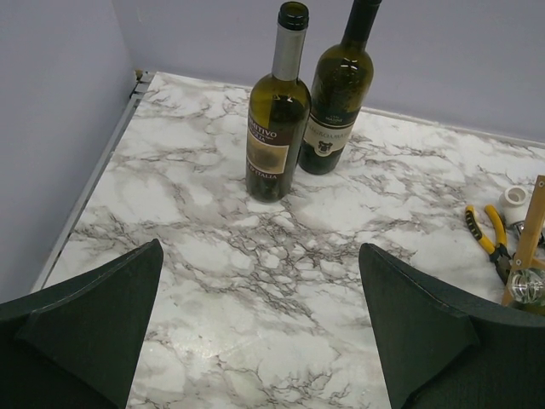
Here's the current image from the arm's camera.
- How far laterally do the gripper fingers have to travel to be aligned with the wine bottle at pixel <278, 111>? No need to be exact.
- 1 centimeter right.
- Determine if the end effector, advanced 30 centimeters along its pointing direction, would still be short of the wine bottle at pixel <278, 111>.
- No.
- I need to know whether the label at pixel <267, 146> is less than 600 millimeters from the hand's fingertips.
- Yes.
